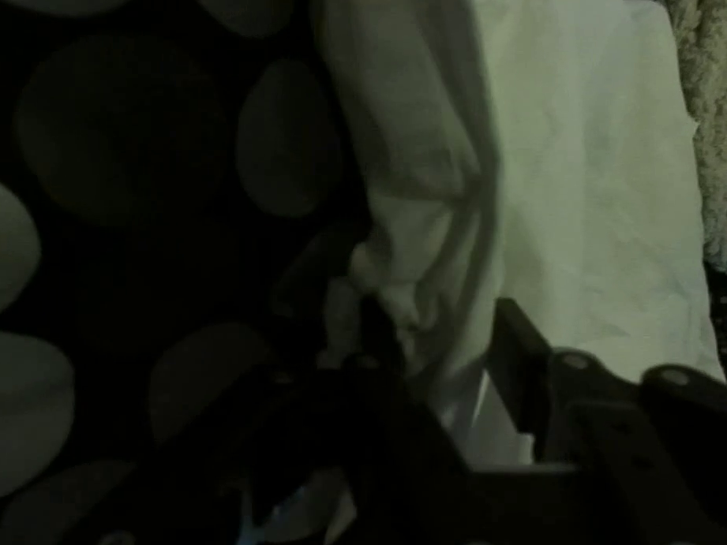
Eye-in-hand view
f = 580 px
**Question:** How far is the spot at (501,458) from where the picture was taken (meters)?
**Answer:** 0.175 m

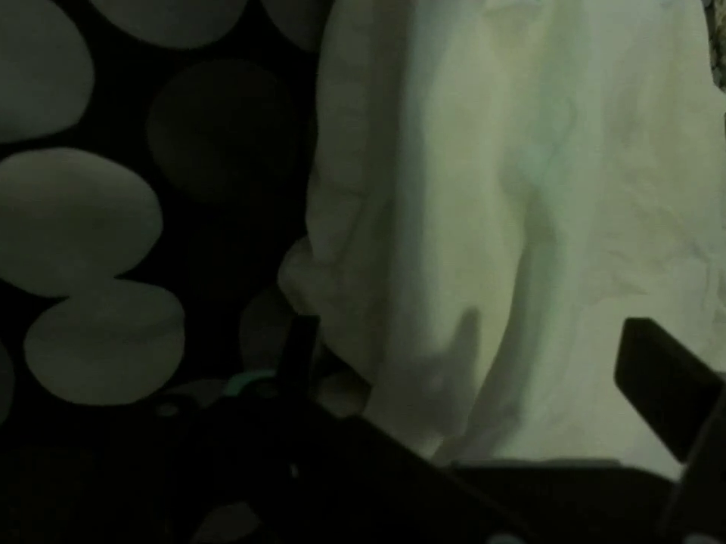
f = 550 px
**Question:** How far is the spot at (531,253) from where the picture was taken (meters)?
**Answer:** 0.204 m

